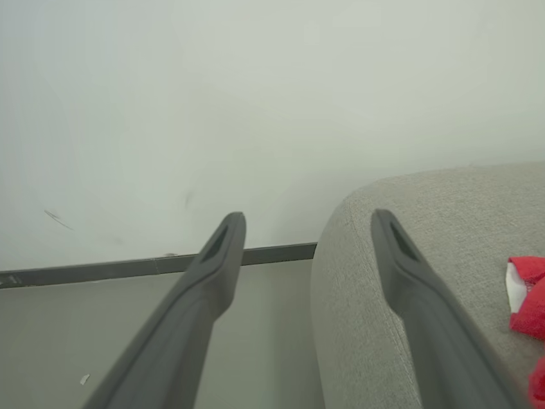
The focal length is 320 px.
How far is the dark baseboard @ (x=72, y=272) from me, looking through this camera? 27.9 inches
How far does the pale wall @ (x=137, y=75) lie from the point of view of this shot? 19.5 inches
Give me the range from the camera to the spot at pixel (x=132, y=44). 18.6 inches
